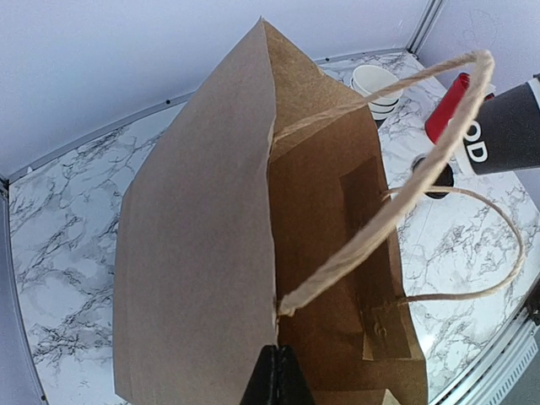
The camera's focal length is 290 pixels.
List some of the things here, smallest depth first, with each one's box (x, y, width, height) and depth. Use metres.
white paper cup: [352, 65, 50, 55], 0.442 m
red cup: [424, 73, 70, 70], 0.534 m

